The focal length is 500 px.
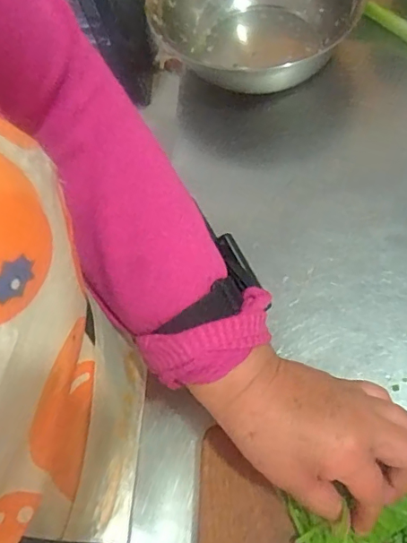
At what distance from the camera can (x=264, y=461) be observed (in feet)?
1.091

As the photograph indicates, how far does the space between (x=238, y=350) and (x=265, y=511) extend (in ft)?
0.514

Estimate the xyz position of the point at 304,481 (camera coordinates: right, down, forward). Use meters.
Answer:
(0.066, 0.135, 0.332)

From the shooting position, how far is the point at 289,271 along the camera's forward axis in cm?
51.5

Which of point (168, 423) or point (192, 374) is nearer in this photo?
point (192, 374)

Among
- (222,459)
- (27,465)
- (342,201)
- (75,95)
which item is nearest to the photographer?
(27,465)

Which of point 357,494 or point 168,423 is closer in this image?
point 357,494

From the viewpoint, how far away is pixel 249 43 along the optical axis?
2.328 ft

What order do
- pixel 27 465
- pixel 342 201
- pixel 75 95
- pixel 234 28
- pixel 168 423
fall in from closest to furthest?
1. pixel 27 465
2. pixel 75 95
3. pixel 168 423
4. pixel 342 201
5. pixel 234 28

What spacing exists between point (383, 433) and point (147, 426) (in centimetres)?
22.4

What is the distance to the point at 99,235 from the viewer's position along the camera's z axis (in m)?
0.311

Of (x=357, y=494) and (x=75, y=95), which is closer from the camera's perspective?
(x=75, y=95)

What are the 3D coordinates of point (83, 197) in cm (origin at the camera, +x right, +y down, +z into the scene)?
(-7.0, -4.4, 30.4)

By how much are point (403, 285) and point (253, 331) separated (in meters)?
0.235

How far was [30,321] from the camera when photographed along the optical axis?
0.658 feet

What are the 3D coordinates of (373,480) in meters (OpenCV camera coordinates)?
(0.111, 0.135, 0.327)

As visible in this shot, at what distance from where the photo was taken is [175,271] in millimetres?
320

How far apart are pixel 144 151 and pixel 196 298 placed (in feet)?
0.323

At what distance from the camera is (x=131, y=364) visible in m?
0.393

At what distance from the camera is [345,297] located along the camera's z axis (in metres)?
0.497

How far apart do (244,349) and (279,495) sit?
0.150 m

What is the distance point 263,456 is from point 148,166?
199 millimetres

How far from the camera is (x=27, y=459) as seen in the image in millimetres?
220
